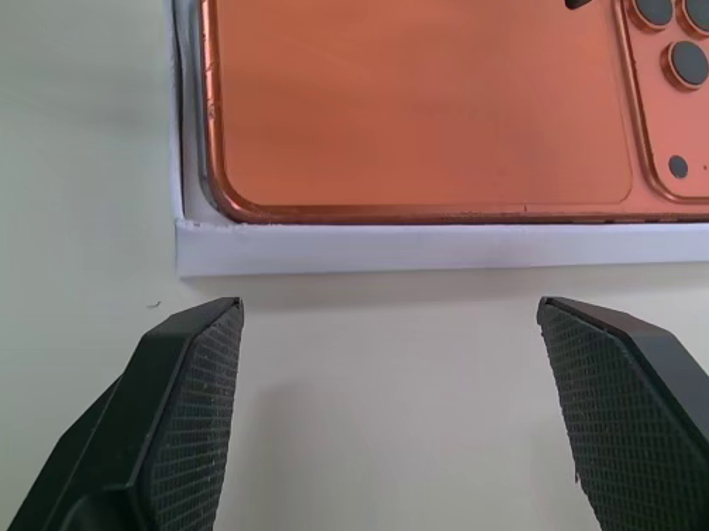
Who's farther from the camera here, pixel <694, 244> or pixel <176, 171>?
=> pixel <694, 244>
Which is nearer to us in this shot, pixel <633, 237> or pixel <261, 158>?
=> pixel <261, 158>
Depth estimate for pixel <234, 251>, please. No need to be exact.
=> approx. 128 mm
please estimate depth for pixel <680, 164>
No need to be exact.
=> approx. 168 mm
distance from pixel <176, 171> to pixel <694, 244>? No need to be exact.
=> approx. 159 mm
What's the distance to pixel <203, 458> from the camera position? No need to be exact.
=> approx. 73 mm
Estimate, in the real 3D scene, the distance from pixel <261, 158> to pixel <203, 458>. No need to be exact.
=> approx. 70 mm
